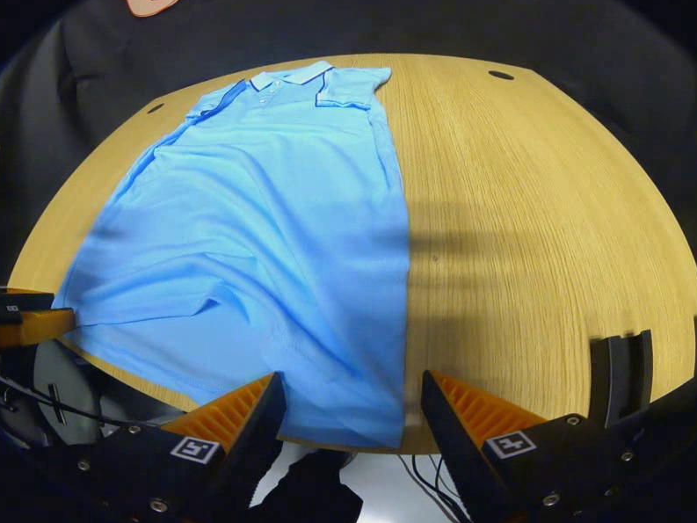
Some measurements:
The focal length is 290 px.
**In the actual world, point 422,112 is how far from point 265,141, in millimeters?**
191 millimeters

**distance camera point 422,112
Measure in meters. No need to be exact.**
0.29 meters

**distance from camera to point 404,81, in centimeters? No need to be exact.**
36 centimeters

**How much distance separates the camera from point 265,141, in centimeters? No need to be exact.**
28 centimeters

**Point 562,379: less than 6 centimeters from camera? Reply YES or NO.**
NO

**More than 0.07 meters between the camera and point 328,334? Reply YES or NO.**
YES

